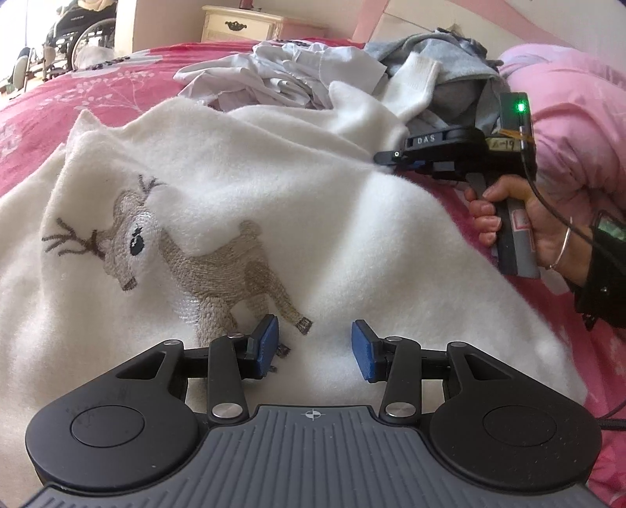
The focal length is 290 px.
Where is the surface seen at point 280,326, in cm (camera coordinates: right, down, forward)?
(-1.5, 3.2, 13.4)

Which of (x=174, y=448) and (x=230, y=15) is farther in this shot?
(x=230, y=15)

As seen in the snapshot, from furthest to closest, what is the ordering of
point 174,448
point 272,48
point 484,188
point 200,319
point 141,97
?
point 272,48, point 141,97, point 484,188, point 200,319, point 174,448

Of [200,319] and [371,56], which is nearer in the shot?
[200,319]

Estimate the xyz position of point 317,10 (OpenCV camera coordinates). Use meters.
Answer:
(0.028, -1.167, 1.006)

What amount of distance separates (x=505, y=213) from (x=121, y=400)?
28.5cm

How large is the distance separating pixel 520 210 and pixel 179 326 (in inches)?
10.53

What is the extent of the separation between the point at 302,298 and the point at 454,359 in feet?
0.27

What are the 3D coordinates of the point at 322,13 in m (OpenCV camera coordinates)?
(0.048, -1.140, 1.005)

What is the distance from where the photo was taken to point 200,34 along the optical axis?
3.666 feet

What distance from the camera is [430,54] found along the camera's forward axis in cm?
33.8

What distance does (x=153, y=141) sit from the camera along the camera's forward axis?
0.18 meters

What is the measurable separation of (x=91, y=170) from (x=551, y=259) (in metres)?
0.35

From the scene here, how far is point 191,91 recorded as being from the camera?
0.31m

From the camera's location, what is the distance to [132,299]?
0.12 meters

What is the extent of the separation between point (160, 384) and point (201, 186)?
0.418 ft

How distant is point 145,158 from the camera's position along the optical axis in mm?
168

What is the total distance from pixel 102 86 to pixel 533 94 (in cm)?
60.4

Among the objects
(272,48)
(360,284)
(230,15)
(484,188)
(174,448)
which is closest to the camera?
(174,448)

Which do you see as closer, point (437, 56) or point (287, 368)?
point (287, 368)

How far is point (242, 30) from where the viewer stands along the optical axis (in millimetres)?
938

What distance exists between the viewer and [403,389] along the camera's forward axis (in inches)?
2.74

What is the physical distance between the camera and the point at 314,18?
1038 millimetres
